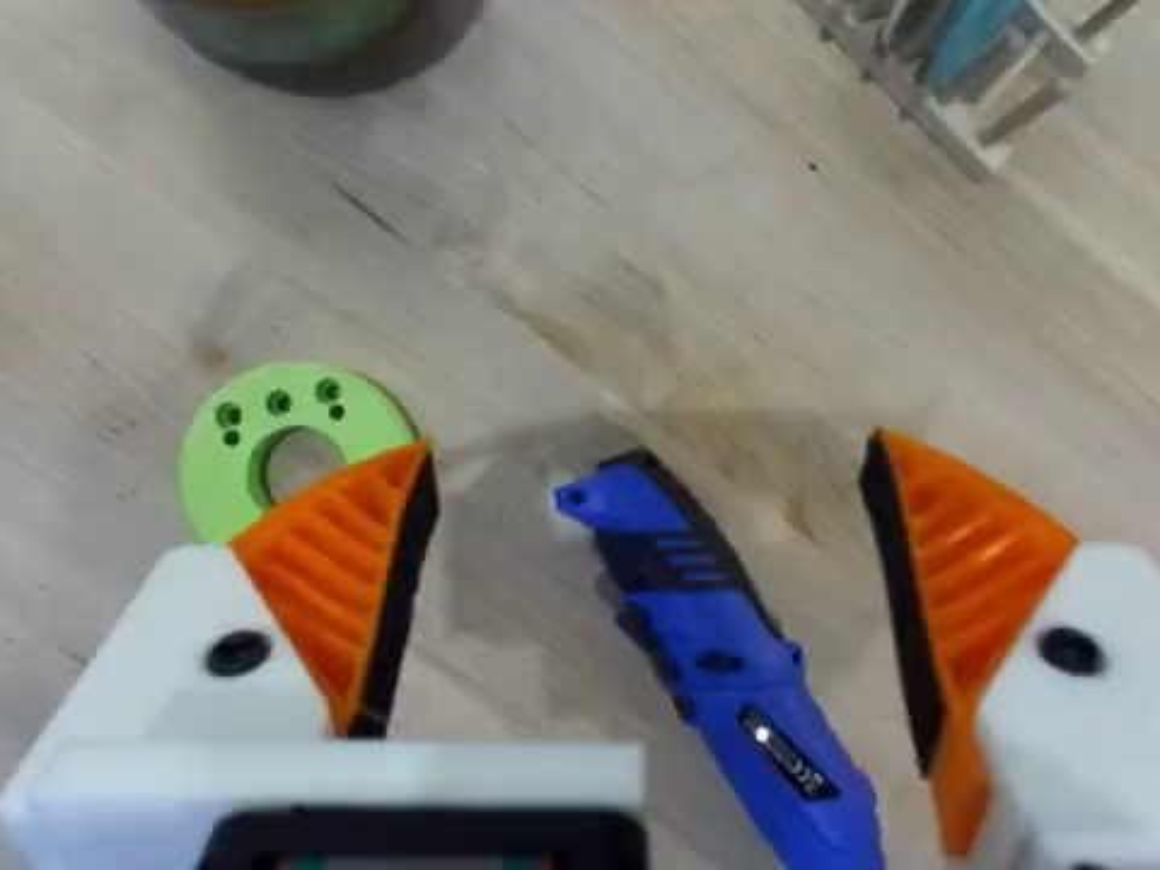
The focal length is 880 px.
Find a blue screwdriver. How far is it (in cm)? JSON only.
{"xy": [706, 631], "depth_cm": 34.0}
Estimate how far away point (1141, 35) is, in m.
0.42
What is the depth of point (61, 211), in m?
0.35
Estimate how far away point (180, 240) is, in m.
0.36
